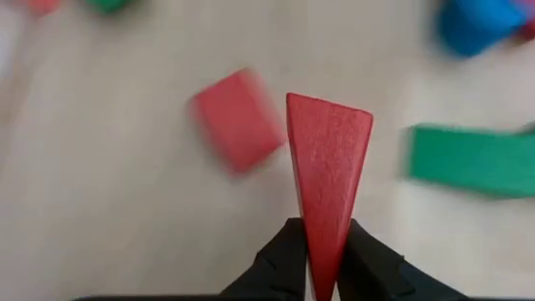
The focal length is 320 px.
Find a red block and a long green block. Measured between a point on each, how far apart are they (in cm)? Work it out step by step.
Red block: at (237, 115), depth ≈ 13.8 cm
Long green block: at (533, 162), depth ≈ 15.5 cm
Difference in the image plane ≈ 14.4 cm
Depth difference = 15.5 − 13.8 = 1.7 cm
Straight-line distance = √(difference in the image plane² + depth difference²) = √(14.4² + 1.7²) = 14.5 cm
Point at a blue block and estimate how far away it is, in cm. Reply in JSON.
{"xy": [478, 22], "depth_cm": 16.0}
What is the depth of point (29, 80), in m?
0.147
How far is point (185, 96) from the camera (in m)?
0.156
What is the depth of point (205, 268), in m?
0.145
